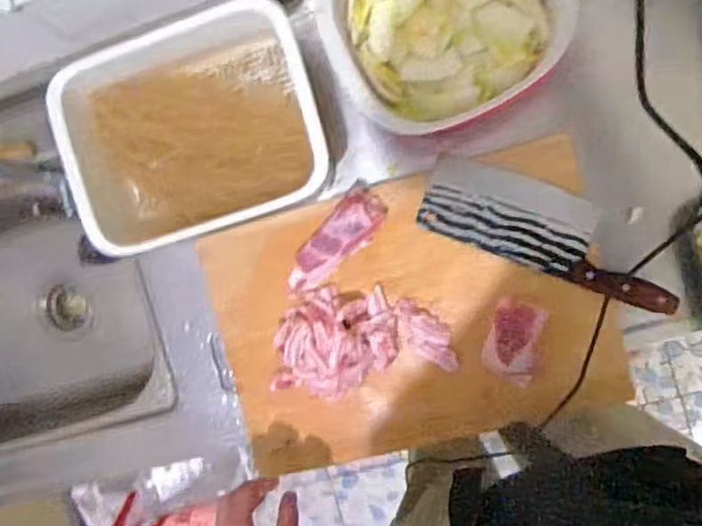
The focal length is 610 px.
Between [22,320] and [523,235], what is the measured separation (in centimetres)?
92.4

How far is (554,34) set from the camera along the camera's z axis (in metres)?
0.652

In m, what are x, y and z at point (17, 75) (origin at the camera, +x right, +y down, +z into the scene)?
(-0.483, -0.271, 0.893)

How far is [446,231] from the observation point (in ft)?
2.429

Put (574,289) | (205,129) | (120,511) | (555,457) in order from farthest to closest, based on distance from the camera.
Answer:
(120,511), (205,129), (574,289), (555,457)

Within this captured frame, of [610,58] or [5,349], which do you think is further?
[5,349]

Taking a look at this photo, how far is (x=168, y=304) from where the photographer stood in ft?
2.699

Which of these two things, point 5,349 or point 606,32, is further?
point 5,349

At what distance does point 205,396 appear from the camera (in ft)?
2.802

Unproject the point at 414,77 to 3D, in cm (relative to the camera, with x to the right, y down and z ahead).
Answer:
(7.4, -21.7, 71.8)

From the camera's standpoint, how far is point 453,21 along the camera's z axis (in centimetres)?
69.2

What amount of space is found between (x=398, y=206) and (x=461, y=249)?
94 mm

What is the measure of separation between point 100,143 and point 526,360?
0.576 meters

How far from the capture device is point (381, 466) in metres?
1.679

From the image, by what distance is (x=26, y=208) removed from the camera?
1081 mm

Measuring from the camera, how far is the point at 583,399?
2.309ft

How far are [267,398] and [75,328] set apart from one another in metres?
0.500

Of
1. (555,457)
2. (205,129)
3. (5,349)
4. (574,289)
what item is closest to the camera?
(555,457)

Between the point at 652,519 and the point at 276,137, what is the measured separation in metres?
0.563

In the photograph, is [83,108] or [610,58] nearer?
[83,108]

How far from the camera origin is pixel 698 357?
1.481 metres

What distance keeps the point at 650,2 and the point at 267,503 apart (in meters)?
0.851

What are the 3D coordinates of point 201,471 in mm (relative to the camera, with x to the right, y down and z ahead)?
(-218, 304, 886)
